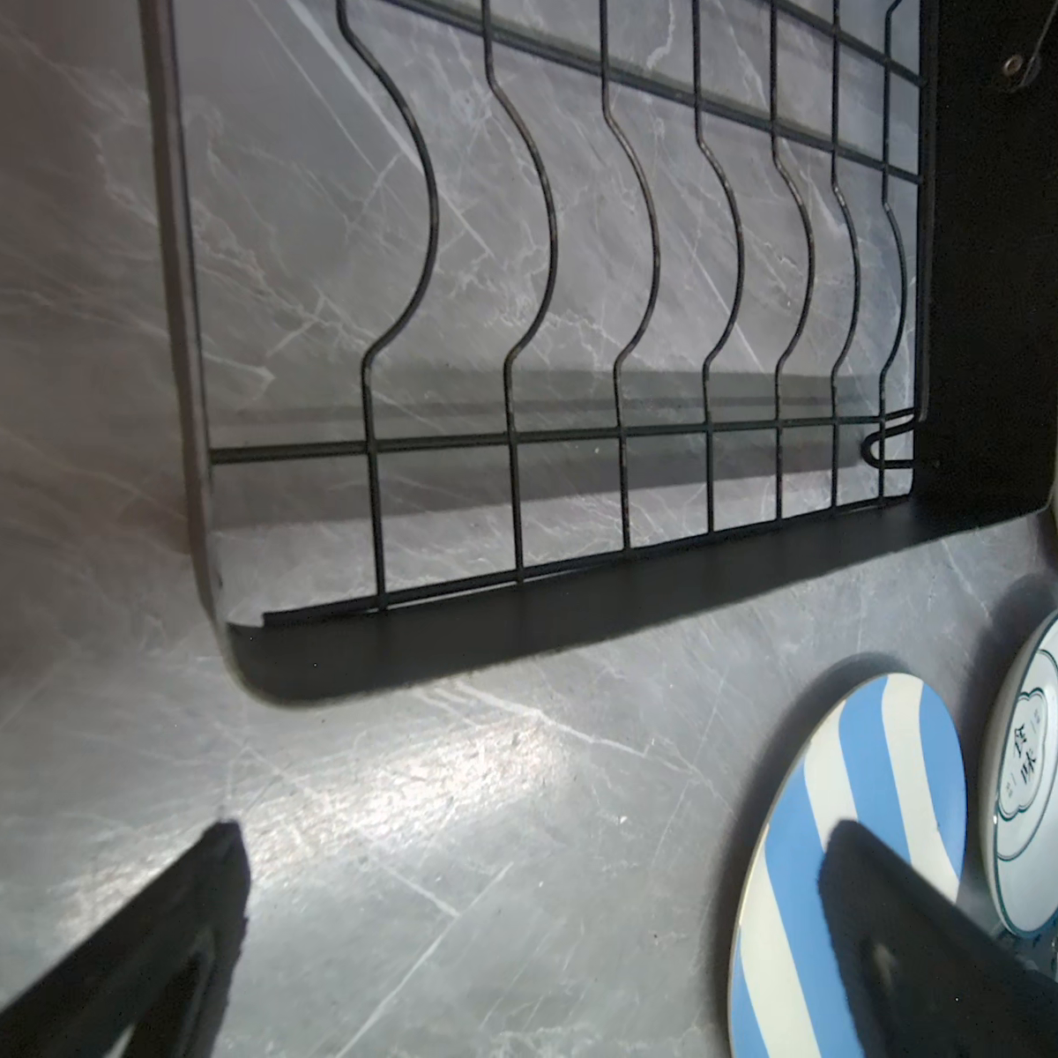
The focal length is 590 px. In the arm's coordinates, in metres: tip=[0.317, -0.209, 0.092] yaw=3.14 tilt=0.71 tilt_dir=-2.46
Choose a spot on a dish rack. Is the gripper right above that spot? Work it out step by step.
Dish rack: pixel (957, 446)
Where the gripper would land: (382, 709)
Gap right in the image ≈ 0.233 m
Gap up in the image ≈ 0.071 m
Image right, in the arm's axes = (cos(yaw), sin(yaw)) = (cos(3.14), sin(3.14)) = (-1.000, 0.002)
Image up, in the arm's axes = (-sin(yaw), cos(yaw)) = (-0.002, -1.000)
Move = gap right × image right + gap up × image up = 0.233 × (-1.000, 0.002) + 0.071 × (-0.002, -1.000) = (-0.233, -0.071) m
Goal = tip + move = (0.317, -0.209) + (-0.233, -0.071) = (0.084, -0.280) m
Distance to move = √((-0.233)² + (-0.071)²) = 0.244 m
Lined up (within 0.02 m)? 0.244 ≥ 0.02, so no
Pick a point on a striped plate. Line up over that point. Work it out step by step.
Striped plate: pixel (881, 773)
Where the gripper would land: (382, 709)
Gap right in the image ≈ 0.253 m
Gap up in the image ≈ -0.080 m
Image right, in the arm's axes = (cos(yaw), sin(yaw)) = (cos(3.14), sin(3.14)) = (-1.000, 0.002)
Image up, in the arm's axes = (-sin(yaw), cos(yaw)) = (-0.002, -1.000)
Move = gap right × image right + gap up × image up = 0.253 × (-1.000, 0.002) + (-0.080) × (-0.002, -1.000) = (-0.253, 0.081) m
Goal = tip + move = (0.317, -0.209) + (-0.253, 0.081) = (0.064, -0.128) m
Distance to move = √((-0.253)² + 0.081²) = 0.266 m
Lined up before the move (within 0.02 m)? 0.266 ≥ 0.02, so no
